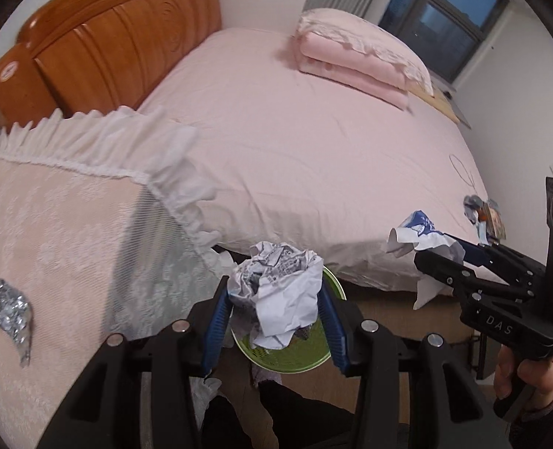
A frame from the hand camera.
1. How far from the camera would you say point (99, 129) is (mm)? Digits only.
200
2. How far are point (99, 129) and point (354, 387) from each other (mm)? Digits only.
1312
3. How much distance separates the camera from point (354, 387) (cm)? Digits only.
88.0
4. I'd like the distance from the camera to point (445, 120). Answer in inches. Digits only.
48.6
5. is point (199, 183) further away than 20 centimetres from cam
Yes.
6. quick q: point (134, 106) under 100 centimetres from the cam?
Yes.
